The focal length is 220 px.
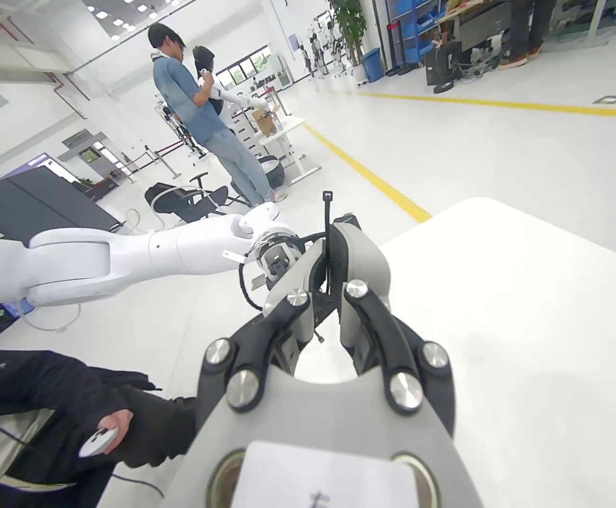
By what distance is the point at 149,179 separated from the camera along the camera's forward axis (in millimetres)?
5204

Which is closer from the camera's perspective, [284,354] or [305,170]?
[284,354]

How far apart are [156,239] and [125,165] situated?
288.73 inches

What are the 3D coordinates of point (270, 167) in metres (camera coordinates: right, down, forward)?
(-0.708, -0.879, 2.690)

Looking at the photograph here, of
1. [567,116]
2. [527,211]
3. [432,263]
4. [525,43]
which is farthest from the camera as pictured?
[525,43]

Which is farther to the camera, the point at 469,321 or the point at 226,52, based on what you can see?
the point at 226,52

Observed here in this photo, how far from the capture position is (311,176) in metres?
2.622

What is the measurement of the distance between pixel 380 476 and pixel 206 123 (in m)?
2.341

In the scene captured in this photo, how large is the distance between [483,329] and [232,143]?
7.577ft

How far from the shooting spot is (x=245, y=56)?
544.2cm

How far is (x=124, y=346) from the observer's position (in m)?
1.770

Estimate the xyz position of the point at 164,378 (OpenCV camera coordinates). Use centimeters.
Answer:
(-103.4, 90.4, 137.4)

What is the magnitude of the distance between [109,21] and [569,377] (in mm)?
8244

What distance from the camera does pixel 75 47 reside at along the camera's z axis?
4.591m

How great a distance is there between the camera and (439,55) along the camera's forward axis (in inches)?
108.87

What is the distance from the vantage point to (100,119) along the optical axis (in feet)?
16.952

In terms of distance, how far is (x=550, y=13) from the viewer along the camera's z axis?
2.194m

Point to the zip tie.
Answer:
(327,208)
